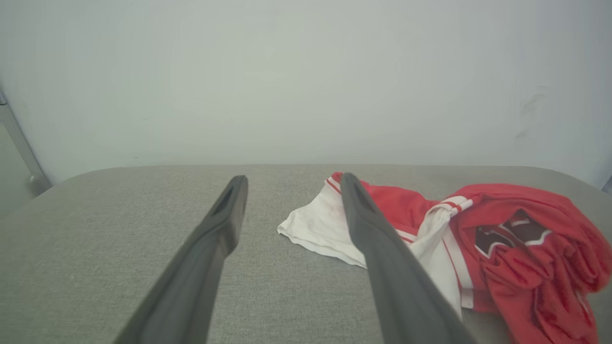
Q: Between the garment @ [526, 220] and the point at [517, 102], which is nearer the lens?
A: garment @ [526, 220]
Q: How far back from the lens is the point at [497, 277]? Report lengths in m. No need to be exact. Number only.
A: 0.18
Q: How far does the camera sit from the point at [488, 249]? Report lengths in m. No need to be exact. Number only.
A: 0.19
Q: Tell me which of the point at [394, 180] and the point at [531, 263] sits nearer to the lens.
A: point at [531, 263]
Q: The point at [286, 323] closer than the point at [436, 82]?
A: Yes
Q: dist the garment @ [526, 220] to the point at [286, 323]? Report lengths in m. No need to be exact. Number only.
A: 0.21
Q: How far are the point at [531, 263] and the point at [497, 277] from each other? Report lengths in m. No need to be exact. Number only.
A: 0.03
Q: How far is the point at [488, 249] to the point at [436, 82]? Report lengths in m. No need to be exact. Number only.
A: 0.52
